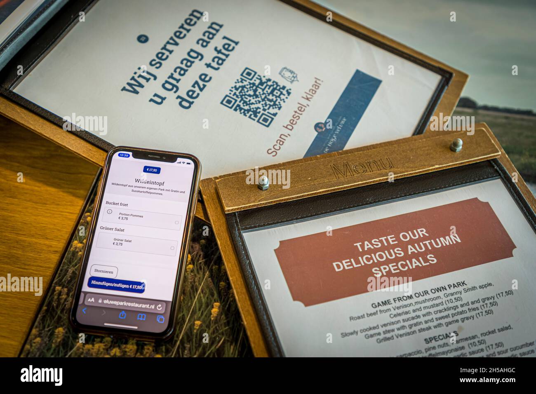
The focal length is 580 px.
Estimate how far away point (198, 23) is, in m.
0.560
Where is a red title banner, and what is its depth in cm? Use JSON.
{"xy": [391, 249], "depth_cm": 44.3}
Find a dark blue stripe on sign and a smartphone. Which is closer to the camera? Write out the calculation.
Dark blue stripe on sign: pixel (344, 114), depth ≈ 52.5 cm
Smartphone: pixel (137, 244), depth ≈ 44.5 cm
Depths: 44.5 < 52.5
Closer: smartphone
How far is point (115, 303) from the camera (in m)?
0.429
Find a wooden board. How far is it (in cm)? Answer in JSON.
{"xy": [355, 167], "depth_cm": 46.3}
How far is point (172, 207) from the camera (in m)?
0.454
